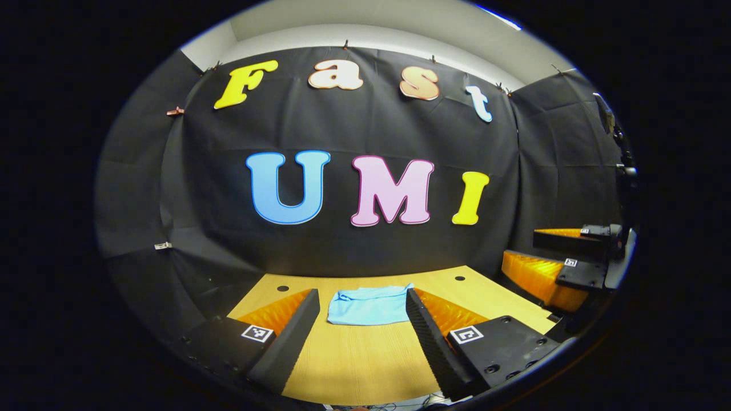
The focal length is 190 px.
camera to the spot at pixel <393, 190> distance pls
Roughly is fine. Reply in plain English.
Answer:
That's 0.72 m.
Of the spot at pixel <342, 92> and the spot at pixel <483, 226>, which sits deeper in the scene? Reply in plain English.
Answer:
My answer is the spot at pixel <483, 226>.
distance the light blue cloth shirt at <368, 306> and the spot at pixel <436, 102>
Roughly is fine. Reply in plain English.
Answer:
Straight line: 1.01 m.
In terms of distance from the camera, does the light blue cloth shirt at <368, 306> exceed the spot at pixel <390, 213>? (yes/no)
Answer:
No
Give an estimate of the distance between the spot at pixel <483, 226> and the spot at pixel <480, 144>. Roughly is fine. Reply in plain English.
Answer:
Roughly 0.50 m in a straight line.
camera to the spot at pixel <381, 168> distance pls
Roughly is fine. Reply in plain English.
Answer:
I'd say 0.69 m.
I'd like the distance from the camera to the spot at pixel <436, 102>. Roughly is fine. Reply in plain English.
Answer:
The spot at pixel <436, 102> sits about 0.67 m away.
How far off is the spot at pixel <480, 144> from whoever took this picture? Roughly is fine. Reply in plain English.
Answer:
Close to 0.75 m.
